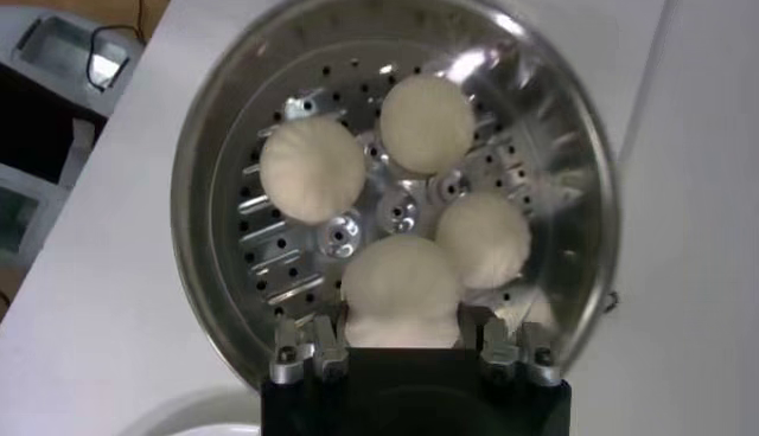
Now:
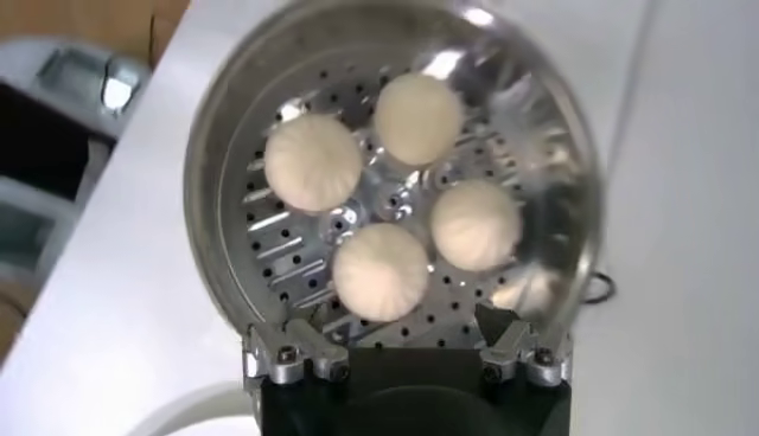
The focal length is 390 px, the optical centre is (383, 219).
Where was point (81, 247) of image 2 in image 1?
[62, 241]
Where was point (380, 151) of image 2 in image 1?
[384, 157]
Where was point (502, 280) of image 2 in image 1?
[507, 296]
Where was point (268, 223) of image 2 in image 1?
[263, 232]
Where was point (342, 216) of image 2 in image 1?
[343, 227]
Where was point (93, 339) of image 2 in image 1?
[74, 339]
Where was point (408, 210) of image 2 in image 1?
[412, 221]
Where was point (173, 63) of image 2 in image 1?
[166, 44]
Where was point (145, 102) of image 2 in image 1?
[134, 85]
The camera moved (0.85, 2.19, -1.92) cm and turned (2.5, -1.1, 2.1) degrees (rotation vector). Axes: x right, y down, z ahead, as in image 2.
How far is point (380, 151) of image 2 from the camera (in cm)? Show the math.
Same point in image 1: (384, 157)
Lens distortion: small
Without the rotation = (384, 157) rotated by (-2.5, 1.1, -2.1) degrees = (390, 174)
Parallax in y = 174 − 151 = 23 px
Pixels from centre = 174 − 219 = -45 px
Depth = (focal length × move down − pixels from centre × move ahead) / parallax = (390 × 2.19 − (-45) × (-1.92)) / 23 = (854.1 − 86.4) / 23 = 767.7 / 23 = 33.4 cm
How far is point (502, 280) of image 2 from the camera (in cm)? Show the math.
Same point in image 1: (507, 296)
Lens distortion: small
Without the rotation = (507, 296) rotated by (-2.5, 1.1, -2.1) degrees = (520, 310)
Parallax in y = 310 − 280 = 30 px
Pixels from centre = 310 − 219 = 91 px
Depth = (focal length × move down − pixels from centre × move ahead) / parallax = (390 × 2.19 − 91 × (-1.92)) / 30 = (854.1 − (-174.72)) / 30 = 1028.82 / 30 = 34.3 cm
